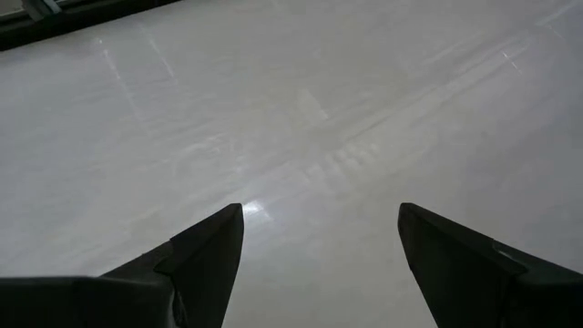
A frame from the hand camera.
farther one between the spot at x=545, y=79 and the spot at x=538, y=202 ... The spot at x=545, y=79
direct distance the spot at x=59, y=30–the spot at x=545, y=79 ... 22.0 in
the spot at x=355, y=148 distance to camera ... 11.5 in
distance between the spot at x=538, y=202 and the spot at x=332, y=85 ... 9.8 in
